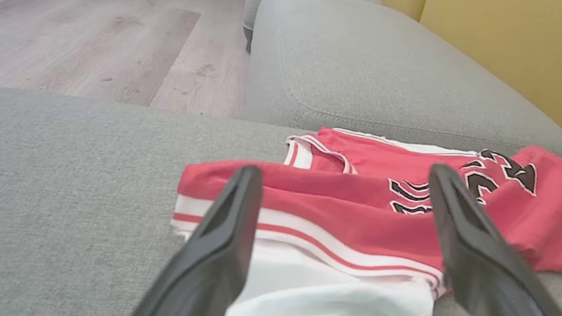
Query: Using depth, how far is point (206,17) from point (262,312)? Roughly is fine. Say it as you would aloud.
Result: two hundred twenty-two centimetres
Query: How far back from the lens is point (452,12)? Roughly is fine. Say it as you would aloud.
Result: one hundred thirty-two centimetres
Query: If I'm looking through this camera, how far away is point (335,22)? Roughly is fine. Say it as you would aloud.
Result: ninety-eight centimetres
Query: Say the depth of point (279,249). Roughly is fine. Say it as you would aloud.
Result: twenty-three centimetres
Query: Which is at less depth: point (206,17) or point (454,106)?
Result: point (454,106)
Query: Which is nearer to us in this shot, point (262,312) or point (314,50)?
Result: point (262,312)
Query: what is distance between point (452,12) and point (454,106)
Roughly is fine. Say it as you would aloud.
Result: eighty-four centimetres
